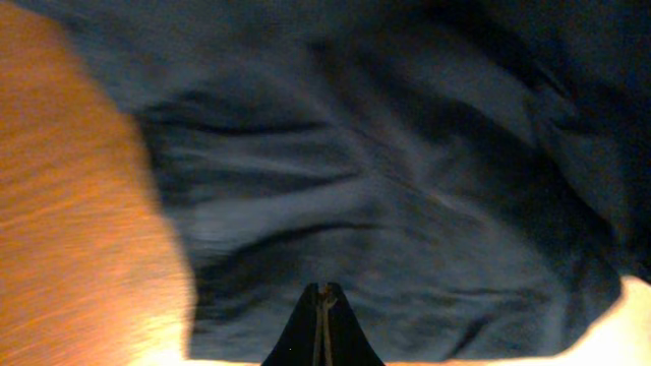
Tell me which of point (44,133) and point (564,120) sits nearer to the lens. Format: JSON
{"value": "point (44,133)"}

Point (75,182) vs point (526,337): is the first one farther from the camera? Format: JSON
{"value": false}

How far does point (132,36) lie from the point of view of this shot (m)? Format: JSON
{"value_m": 0.135}

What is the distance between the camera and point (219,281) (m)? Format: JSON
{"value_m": 0.175}

